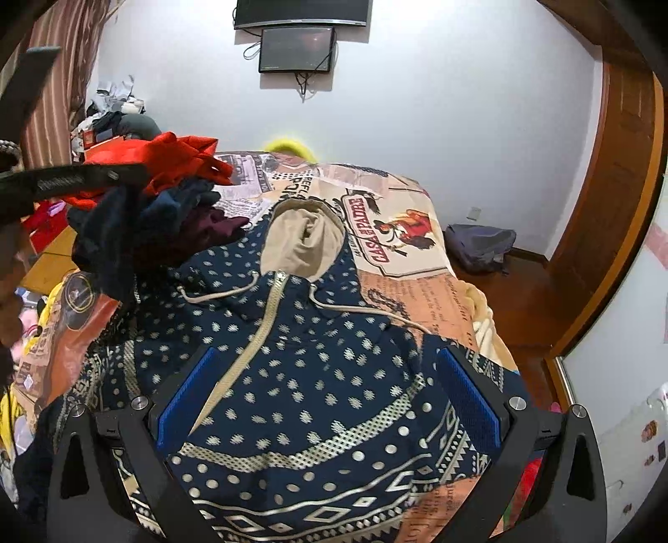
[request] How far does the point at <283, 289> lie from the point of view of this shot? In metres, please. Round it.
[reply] ~0.32 m.
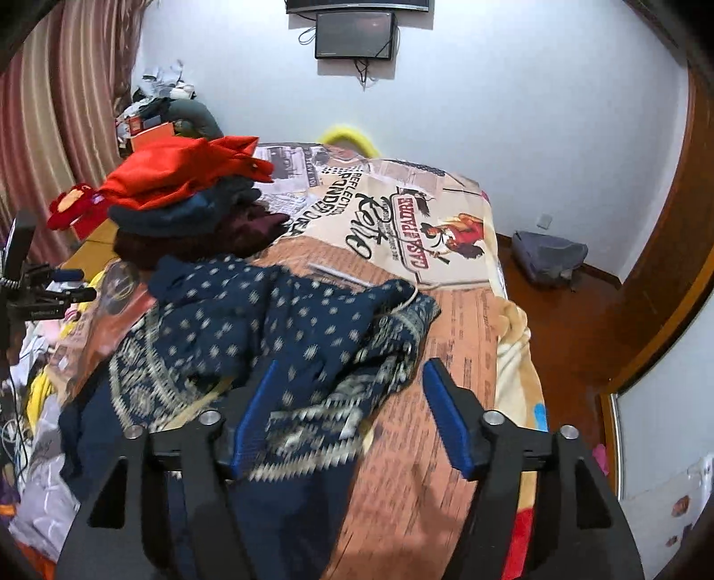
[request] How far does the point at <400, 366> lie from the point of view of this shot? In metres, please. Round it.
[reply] ~0.27 m.
